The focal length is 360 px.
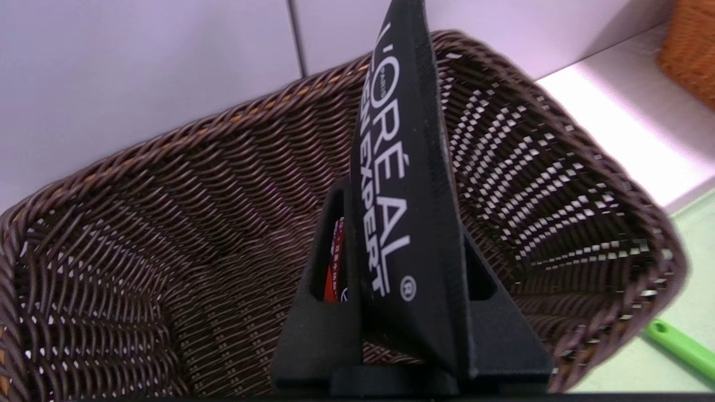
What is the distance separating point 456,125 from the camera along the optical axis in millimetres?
256

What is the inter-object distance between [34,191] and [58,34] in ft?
0.30

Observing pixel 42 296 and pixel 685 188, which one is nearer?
pixel 42 296

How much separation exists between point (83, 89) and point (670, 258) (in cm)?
27.9

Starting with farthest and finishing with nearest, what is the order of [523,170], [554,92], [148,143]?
1. [554,92]
2. [523,170]
3. [148,143]

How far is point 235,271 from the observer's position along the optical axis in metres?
0.26

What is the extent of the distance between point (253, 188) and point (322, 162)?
5.0cm

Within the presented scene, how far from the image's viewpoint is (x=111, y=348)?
19.3cm

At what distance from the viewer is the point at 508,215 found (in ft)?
0.81

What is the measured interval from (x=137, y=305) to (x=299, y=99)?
0.546 feet

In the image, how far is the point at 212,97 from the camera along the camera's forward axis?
7.63 inches

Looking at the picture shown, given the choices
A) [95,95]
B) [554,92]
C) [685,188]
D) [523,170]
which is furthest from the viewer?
[554,92]

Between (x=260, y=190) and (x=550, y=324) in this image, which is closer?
(x=550, y=324)

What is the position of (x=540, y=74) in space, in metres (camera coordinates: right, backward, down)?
(0.183, -0.356, -0.128)

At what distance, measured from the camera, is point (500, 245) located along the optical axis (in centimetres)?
26.1

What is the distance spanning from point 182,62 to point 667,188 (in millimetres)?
369

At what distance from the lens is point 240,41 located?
0.580 ft

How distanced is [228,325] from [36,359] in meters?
0.10

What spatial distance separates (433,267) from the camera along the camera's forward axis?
0.06m

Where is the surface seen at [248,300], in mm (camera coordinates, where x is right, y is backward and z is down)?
(-76, -251, 68)

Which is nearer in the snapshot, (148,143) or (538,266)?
(148,143)

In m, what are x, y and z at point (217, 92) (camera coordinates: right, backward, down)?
(-0.075, -0.193, -0.060)

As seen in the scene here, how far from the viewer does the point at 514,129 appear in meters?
0.22
